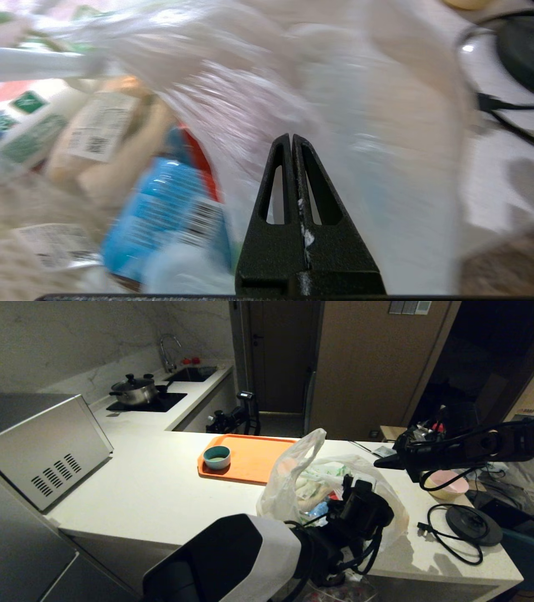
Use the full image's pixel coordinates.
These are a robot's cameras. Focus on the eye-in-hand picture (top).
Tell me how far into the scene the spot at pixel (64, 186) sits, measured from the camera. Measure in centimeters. About 22.1 centimeters
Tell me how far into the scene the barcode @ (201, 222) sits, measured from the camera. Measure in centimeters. About 15.5 centimeters
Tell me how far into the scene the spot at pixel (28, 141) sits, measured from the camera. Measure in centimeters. About 22.6 centimeters
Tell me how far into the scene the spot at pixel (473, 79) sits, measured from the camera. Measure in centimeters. About 30.2 centimeters
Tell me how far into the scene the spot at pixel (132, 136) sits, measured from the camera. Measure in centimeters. About 22.6 centimeters
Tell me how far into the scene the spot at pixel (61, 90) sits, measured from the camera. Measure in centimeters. About 24.6 centimeters
